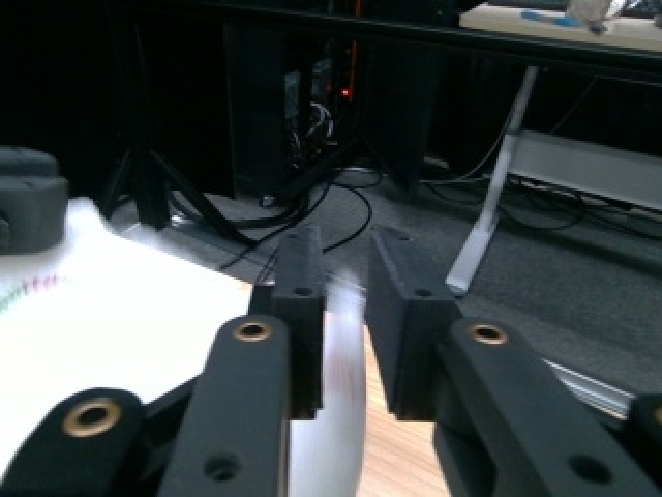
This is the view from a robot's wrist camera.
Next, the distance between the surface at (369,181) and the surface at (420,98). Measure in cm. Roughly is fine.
Approx. 54 cm
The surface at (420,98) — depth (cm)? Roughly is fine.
Approx. 141 cm
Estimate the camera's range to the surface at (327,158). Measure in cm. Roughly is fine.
Approx. 182 cm
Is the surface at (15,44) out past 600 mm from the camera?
Yes
